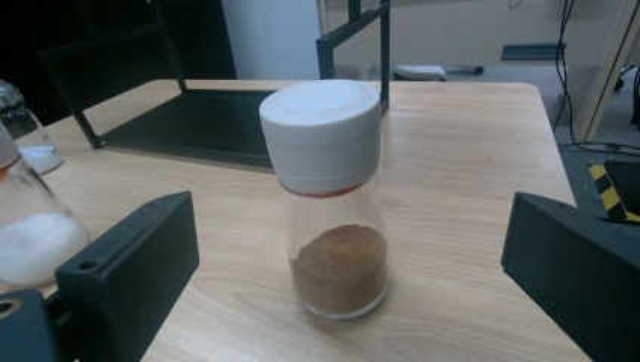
(1) The spice jar @ (319, 115) width in centimetres? Return JSON.
Solution: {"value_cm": 4.8}
(2) The little white powder @ (46, 237) — depth in centimetres? Return JSON.
Solution: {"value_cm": 24.7}
